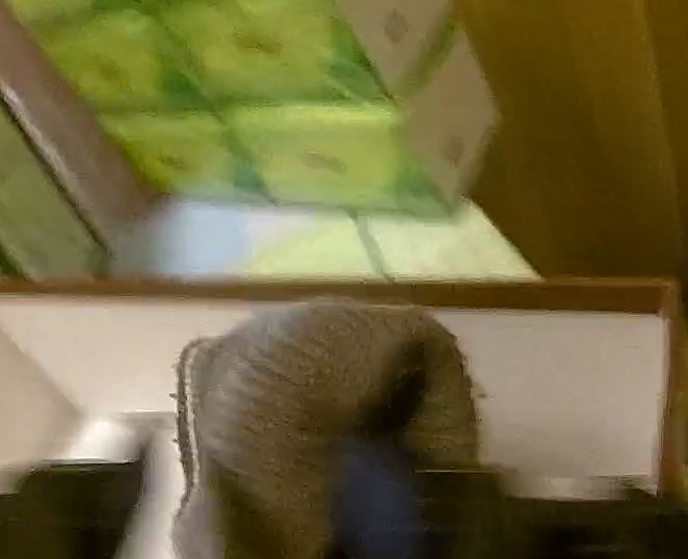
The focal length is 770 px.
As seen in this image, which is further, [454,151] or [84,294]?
[454,151]

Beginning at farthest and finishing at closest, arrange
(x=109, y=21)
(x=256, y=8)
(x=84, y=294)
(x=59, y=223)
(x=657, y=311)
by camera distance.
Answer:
(x=59, y=223) > (x=109, y=21) > (x=256, y=8) > (x=84, y=294) > (x=657, y=311)

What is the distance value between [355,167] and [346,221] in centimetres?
5.1

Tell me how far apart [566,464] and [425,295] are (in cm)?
9.9

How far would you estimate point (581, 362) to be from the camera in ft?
0.802

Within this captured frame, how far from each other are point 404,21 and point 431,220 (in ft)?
0.388

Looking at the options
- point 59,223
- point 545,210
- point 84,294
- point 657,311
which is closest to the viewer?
point 657,311

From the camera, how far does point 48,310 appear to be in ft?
1.165

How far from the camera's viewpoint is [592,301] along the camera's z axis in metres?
0.226

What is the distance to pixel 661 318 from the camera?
0.218m

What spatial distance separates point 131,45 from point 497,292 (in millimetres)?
315

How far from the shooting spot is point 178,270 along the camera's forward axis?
521mm

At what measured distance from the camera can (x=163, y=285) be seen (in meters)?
0.309

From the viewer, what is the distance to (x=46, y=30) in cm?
47.9

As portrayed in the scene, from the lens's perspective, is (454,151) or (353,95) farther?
(454,151)

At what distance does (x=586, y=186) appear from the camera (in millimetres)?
701

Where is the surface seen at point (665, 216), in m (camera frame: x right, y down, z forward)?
(0.338, -0.062, 0.766)

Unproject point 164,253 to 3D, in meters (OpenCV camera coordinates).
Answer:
(-0.126, -0.018, 0.540)

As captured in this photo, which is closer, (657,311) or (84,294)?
(657,311)

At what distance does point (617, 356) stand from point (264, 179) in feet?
1.025

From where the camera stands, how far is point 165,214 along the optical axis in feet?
1.892

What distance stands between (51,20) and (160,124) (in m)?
0.103

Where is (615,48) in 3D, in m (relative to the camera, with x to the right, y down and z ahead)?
(0.243, -0.199, 0.636)
